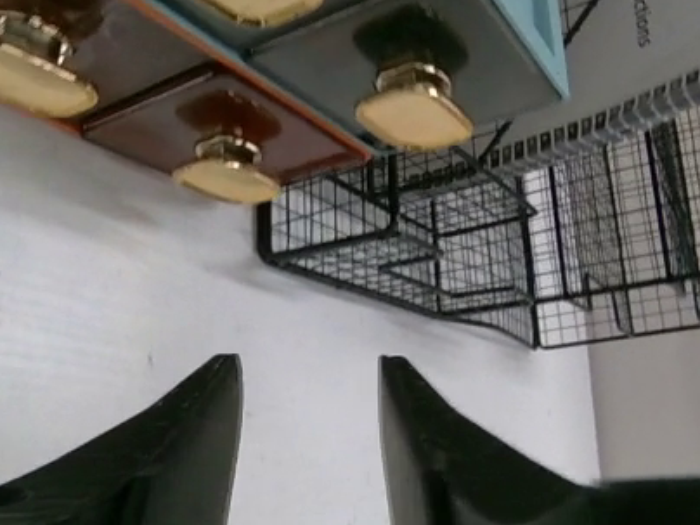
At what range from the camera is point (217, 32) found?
0.588ft

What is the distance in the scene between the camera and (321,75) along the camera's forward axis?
0.658ft

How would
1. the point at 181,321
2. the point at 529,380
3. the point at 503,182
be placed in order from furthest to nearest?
the point at 529,380
the point at 503,182
the point at 181,321

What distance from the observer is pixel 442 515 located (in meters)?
0.064

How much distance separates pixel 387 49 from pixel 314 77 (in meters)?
0.024

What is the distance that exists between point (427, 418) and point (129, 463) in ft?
0.141

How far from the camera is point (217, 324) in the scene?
0.278 metres

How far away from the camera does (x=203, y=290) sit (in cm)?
27.6

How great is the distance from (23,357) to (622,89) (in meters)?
0.294

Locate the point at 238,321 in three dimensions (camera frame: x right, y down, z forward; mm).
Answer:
(-48, 26, 291)

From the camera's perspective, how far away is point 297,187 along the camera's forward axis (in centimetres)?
34.4

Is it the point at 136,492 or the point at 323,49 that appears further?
the point at 323,49

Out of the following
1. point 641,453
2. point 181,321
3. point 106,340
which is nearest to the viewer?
point 106,340

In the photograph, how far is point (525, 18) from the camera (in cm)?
20.4

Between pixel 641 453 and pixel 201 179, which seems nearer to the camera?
pixel 201 179

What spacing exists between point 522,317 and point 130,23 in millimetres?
513

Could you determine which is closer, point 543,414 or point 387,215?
point 387,215

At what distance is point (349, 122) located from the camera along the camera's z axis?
0.750 ft

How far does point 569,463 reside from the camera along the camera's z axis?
67.3 centimetres

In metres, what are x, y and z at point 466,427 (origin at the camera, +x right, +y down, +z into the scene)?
(0.017, 0.024, 0.097)

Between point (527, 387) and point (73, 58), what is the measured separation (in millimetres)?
507

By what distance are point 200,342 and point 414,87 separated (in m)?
0.137

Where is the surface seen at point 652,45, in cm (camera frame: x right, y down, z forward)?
(14.5, -10.4, 33.2)
